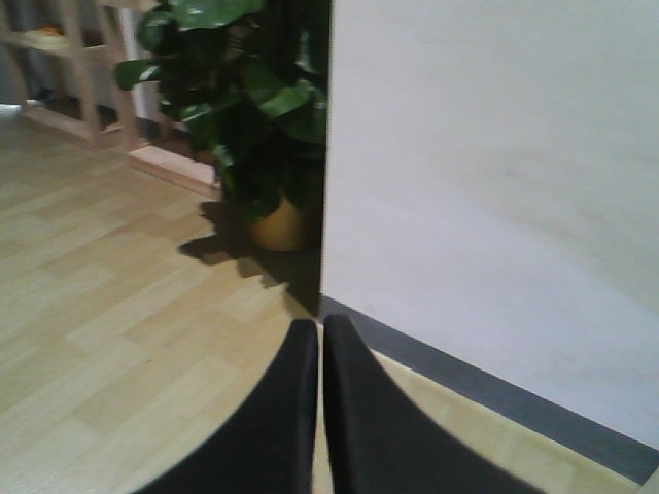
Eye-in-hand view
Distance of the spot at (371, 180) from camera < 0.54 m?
No
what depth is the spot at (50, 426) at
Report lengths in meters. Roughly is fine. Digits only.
1.2
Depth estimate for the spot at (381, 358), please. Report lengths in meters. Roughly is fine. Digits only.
1.4
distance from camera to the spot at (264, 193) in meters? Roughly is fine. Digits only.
1.6
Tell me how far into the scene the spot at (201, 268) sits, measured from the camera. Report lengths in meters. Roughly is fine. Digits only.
1.8
